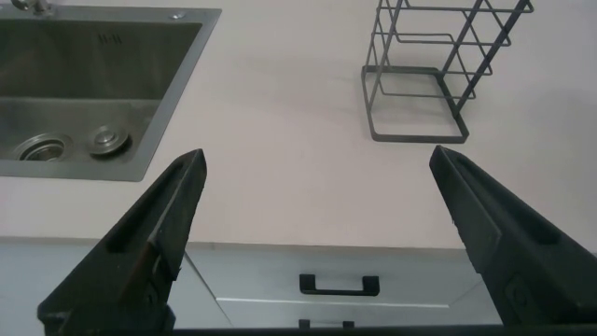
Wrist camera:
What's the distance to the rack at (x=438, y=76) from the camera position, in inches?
16.2

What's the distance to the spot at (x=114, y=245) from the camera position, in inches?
3.1

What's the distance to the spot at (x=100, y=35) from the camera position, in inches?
20.8

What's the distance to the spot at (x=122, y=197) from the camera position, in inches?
11.1

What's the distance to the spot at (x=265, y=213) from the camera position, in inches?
10.9

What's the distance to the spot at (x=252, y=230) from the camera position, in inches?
10.5

